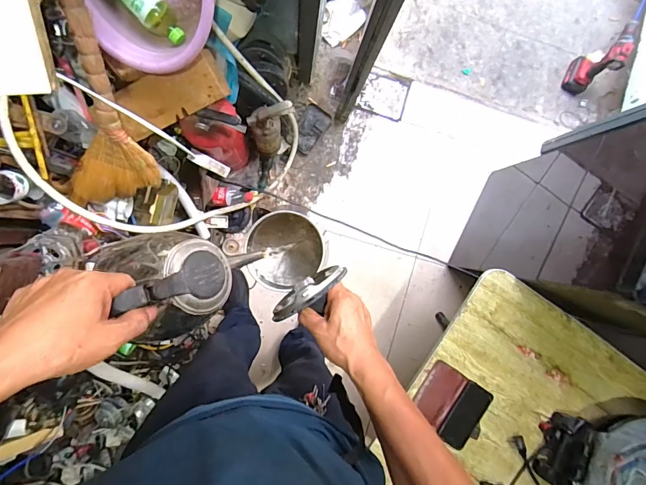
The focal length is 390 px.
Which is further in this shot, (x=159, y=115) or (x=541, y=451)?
(x=541, y=451)

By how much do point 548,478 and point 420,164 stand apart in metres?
1.058

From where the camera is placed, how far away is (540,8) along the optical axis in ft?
5.237

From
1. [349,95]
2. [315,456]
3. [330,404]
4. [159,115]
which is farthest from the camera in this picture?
[349,95]

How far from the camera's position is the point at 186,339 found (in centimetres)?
134.9

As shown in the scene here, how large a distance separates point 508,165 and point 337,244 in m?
0.715

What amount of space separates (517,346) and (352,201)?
0.725m

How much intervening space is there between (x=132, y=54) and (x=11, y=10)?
0.450 meters

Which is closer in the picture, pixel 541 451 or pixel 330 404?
pixel 330 404

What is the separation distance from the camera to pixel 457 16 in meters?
1.554

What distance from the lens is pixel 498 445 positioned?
1.024 meters

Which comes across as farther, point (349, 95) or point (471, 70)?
point (471, 70)

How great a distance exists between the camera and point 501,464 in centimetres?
101.8

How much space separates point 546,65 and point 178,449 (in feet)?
6.075

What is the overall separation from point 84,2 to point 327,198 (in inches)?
35.29

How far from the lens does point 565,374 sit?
1.054 m

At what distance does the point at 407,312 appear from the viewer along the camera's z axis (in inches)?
57.76

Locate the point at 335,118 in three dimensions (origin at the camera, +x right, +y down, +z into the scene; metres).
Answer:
(0.047, -0.456, 1.438)

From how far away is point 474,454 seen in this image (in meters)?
1.009

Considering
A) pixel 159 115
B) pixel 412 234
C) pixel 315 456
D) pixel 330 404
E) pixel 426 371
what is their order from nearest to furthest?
pixel 315 456
pixel 330 404
pixel 159 115
pixel 426 371
pixel 412 234

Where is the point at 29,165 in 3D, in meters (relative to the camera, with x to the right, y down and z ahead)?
(-0.611, -0.160, 0.818)

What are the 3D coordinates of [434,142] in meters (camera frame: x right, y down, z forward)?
(0.431, -0.388, 1.522)

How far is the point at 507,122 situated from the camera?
1.528 metres
